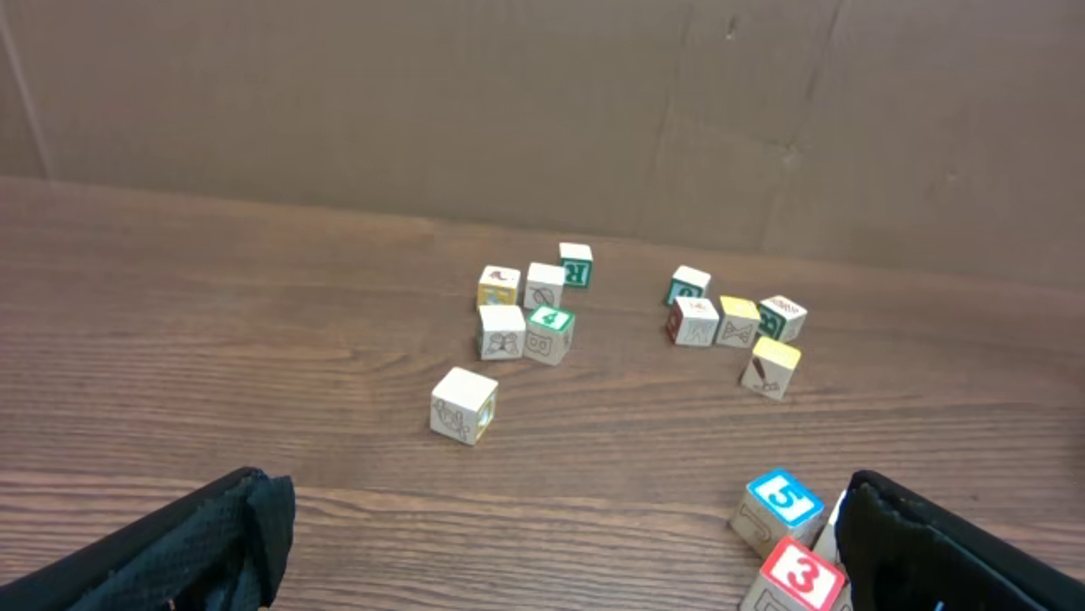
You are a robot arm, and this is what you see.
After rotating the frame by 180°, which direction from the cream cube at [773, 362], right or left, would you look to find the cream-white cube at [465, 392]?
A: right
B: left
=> A
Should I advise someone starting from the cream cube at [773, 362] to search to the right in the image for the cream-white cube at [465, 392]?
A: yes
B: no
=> B
